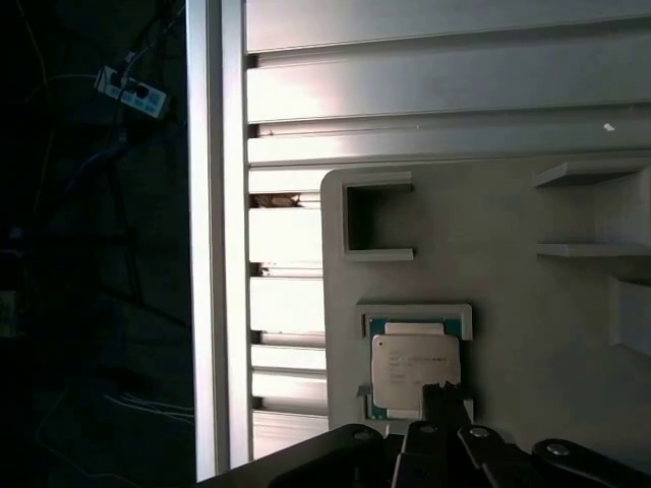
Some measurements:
As seen in the photo, which lies farther from the camera: pixel (254, 368) or pixel (498, 292)? -> pixel (254, 368)
Camera distance of pixel (574, 355) in cm? -> 19.5
Depth estimate for pixel (430, 453), please. Answer in cm. -> 9.5
What's the distance between pixel (551, 413) and pixel (498, 292) in cm? -> 6.5
Could you tell me how far apart pixel (222, 372) and pixel (149, 231) really are in cm? -> 118.4
Between pixel (254, 368) and pixel (430, 453), what's the distance in cm? -> 15.4
